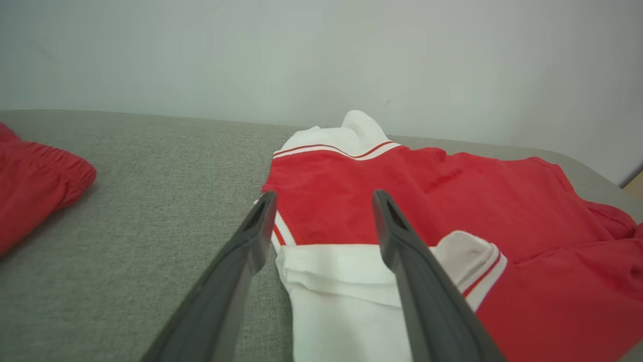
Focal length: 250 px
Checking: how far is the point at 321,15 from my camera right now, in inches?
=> roughly 15.3 inches
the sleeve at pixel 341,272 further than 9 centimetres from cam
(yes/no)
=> yes
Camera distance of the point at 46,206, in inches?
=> roughly 5.2 inches
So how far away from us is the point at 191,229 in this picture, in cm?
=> roughly 15.7 centimetres
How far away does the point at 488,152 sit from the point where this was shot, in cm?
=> roughly 40.2 centimetres
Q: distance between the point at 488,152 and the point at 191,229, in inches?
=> roughly 17.5 inches
